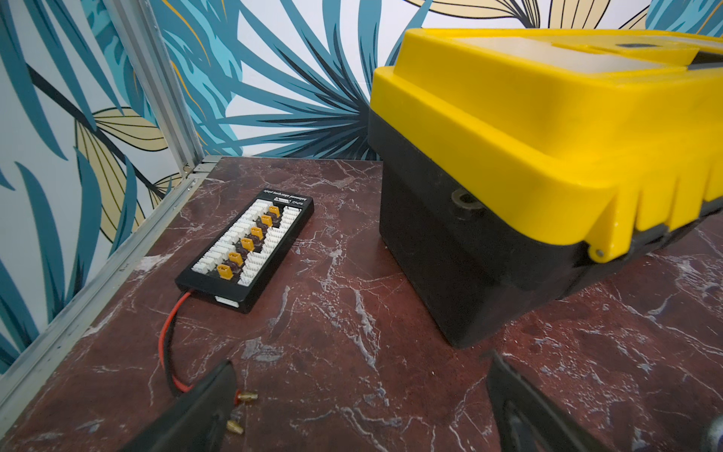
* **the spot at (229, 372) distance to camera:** 9.0cm
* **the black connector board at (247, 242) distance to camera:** 24.6cm
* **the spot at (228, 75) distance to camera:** 37.5cm
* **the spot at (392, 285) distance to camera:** 24.3cm
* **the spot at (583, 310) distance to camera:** 23.3cm
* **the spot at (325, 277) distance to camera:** 24.7cm
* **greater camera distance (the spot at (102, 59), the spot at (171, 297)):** The spot at (102, 59)
